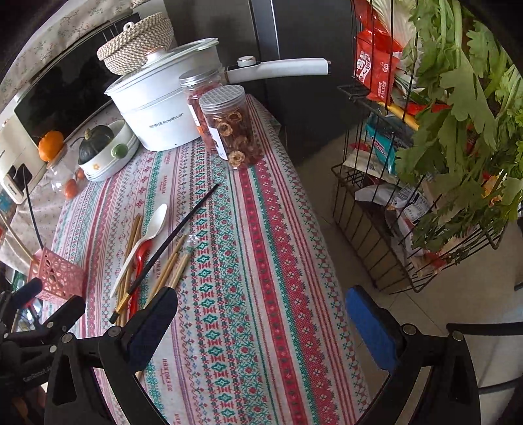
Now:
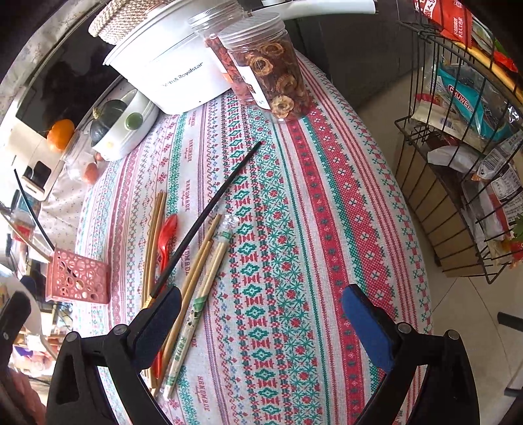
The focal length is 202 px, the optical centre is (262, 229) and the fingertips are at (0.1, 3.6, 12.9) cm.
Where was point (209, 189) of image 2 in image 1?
[177, 216]
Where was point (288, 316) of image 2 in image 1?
[231, 305]
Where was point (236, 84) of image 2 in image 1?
[205, 136]
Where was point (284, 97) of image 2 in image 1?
[238, 152]
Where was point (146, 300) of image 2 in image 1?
[122, 298]
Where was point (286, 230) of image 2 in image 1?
[231, 247]
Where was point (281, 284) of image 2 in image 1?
[226, 282]
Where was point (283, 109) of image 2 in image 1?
[237, 160]
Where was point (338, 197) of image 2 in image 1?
[267, 225]
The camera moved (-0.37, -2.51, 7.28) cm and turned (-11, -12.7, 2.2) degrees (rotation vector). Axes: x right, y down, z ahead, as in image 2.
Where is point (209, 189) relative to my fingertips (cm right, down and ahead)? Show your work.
In image 1: (177, 216)
Lens distortion: too large to triangulate
Depth ~ 20.6 cm
Right of the camera ~ -5.7 cm
Down from the camera ~ -4.2 cm
Offset = (right, down, depth) - fingertips = (-5.7, -4.2, 20.6) - (0.1, 3.6, 12.9) = (-5.8, -7.8, 7.7) cm
Between the fingers? no
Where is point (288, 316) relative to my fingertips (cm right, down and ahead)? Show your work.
In image 1: (231, 305)
Lens distortion: small
Corrected for the turn = (231, 305) rotated by (11, 12.7, -2.2) degrees = (279, 263)
Parallax in y = 263 - 316 = -53 px
Pixels from centre = 263 - 229 = 34 px
Depth = (focal length * move down - pixels from centre * move ahead) / parallax = (202 * (-2.51) - 34 * 7.28) / (-53) = (-507.02 - 247.52) / (-53) = -754.54 / (-53) = 14.2 cm
Right of the camera ~ 2.0 cm
Down from the camera ~ 6.6 cm
Offset = (right, down, depth) - fingertips = (2.0, 6.6, 14.2) - (0.1, 3.6, 12.9) = (1.9, 3.0, 1.3) cm
Between the fingers? no
